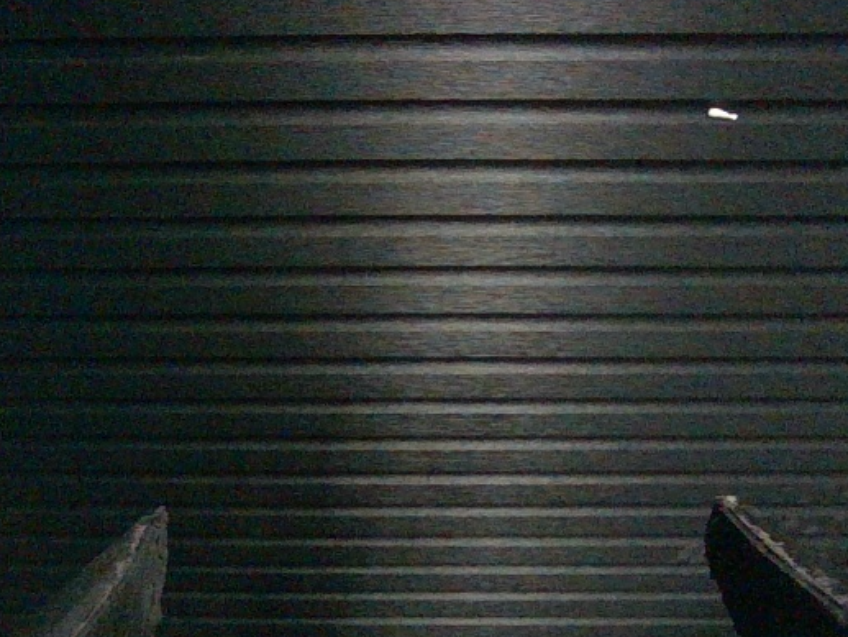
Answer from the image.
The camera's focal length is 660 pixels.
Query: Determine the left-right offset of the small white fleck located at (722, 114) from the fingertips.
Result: 12.6 centimeters to the right.
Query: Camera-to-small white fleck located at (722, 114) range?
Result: 25.7 centimeters.
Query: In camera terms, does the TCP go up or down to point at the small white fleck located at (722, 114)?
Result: Up.
